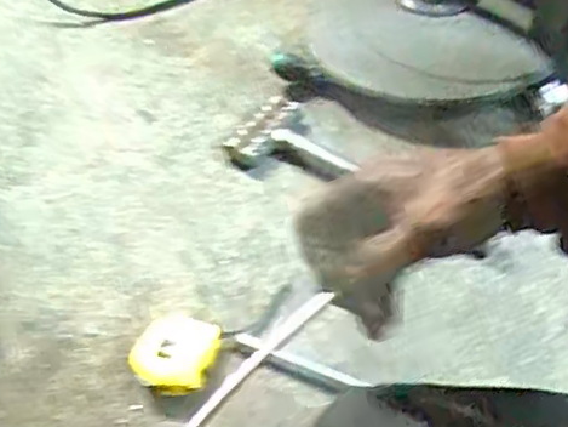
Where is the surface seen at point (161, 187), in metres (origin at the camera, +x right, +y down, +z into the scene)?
(-0.143, -0.030, 0.903)

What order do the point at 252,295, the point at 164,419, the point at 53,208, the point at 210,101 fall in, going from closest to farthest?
the point at 164,419 < the point at 252,295 < the point at 53,208 < the point at 210,101

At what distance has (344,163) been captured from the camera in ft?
2.967

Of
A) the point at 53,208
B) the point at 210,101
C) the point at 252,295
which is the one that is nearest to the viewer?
the point at 252,295

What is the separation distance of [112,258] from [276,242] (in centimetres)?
18.0

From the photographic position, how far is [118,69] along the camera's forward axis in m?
1.016

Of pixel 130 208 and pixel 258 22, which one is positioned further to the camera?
pixel 258 22

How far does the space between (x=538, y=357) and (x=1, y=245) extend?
0.580 meters

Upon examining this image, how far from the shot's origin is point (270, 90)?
969mm

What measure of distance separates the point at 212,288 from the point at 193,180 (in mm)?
157

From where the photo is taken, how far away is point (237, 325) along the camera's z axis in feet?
2.547

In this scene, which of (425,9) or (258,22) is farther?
(258,22)

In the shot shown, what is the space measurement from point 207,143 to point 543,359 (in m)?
0.455

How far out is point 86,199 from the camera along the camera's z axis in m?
0.897

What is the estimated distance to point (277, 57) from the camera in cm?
100.0

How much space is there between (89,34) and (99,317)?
455mm

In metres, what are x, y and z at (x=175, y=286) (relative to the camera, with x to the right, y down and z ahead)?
(-0.116, 0.078, 0.821)

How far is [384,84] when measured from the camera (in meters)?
0.876

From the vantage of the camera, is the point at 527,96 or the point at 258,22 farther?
the point at 258,22

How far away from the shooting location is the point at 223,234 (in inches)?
33.58

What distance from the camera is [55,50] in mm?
1045

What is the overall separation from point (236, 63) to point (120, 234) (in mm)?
314

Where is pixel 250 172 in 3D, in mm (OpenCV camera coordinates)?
(-40, -47, 900)
